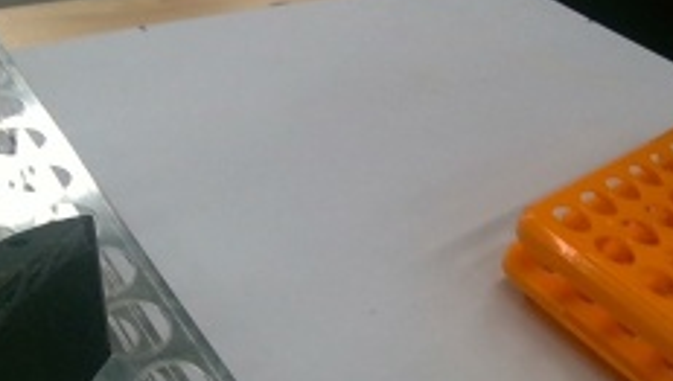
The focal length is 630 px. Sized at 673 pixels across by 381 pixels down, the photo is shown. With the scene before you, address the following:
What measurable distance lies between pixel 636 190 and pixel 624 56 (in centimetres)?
29.8

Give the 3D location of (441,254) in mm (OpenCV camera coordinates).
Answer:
(53, 33, 317)

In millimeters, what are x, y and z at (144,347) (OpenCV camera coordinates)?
(-50, 41, 163)

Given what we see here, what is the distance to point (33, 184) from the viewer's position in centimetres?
20.4

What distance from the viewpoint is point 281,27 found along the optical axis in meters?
0.493

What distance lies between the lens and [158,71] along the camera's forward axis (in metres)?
0.414

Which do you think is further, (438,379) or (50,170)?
(438,379)

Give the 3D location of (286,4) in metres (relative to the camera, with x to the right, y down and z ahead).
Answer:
(-0.040, -0.152, 0.527)

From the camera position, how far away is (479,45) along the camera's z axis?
52.6cm

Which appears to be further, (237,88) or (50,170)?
(237,88)

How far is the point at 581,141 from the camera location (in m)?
0.427

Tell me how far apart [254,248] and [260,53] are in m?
0.198

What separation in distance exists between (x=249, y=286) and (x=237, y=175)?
7.9 centimetres

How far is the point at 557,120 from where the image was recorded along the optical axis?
1.465 feet

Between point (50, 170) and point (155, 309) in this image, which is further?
point (50, 170)

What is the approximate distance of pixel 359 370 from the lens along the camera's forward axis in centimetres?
25.4

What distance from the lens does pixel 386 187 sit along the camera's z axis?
354mm

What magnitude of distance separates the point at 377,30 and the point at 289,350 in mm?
326

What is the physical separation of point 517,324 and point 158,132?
8.62 inches

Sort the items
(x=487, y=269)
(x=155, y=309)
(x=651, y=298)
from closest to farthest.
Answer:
(x=155, y=309) < (x=651, y=298) < (x=487, y=269)

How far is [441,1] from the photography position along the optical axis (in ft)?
1.930

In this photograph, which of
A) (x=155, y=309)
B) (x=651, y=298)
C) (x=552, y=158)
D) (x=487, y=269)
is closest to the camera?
(x=155, y=309)

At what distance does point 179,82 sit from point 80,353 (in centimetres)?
34.4
